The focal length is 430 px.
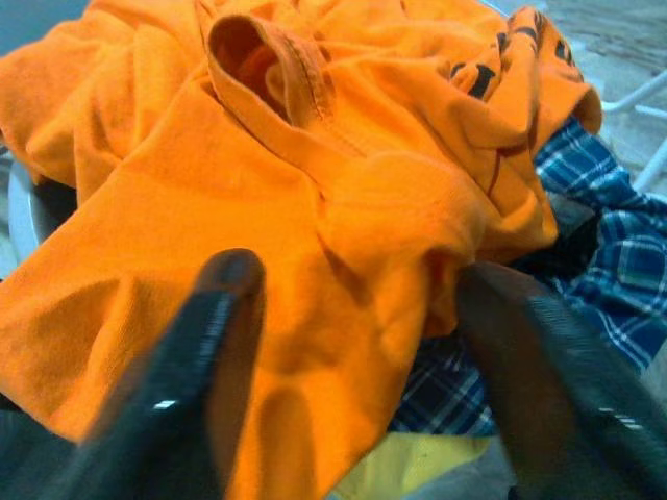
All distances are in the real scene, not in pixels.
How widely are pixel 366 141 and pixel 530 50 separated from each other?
0.072 meters

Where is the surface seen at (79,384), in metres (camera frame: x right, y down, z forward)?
(-0.070, 0.038, 0.116)

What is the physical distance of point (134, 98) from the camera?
0.182 meters

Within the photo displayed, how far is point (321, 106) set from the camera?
0.159 m

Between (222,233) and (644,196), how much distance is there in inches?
6.31

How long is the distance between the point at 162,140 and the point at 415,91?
0.296ft

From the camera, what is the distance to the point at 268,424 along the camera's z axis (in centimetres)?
12.0

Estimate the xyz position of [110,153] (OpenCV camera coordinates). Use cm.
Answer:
(-9.4, -4.0, 17.8)

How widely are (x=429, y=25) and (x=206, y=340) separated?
178mm

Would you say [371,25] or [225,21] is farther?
[371,25]

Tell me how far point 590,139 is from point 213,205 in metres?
0.156

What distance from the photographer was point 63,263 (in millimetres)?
126

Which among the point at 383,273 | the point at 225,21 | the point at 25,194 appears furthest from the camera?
the point at 25,194

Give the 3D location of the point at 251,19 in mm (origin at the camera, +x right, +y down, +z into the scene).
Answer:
(-27, -75, 138)

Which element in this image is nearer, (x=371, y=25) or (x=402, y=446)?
(x=402, y=446)

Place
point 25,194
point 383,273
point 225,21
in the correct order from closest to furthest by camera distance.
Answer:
point 383,273, point 225,21, point 25,194

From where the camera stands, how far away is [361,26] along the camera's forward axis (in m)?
0.191

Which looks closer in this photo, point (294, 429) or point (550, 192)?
point (294, 429)

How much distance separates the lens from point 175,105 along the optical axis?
0.150 metres

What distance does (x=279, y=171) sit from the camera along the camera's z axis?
5.77 inches

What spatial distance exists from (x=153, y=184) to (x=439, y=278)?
10.0cm

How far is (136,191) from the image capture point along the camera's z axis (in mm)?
144

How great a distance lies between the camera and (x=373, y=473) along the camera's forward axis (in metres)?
0.150
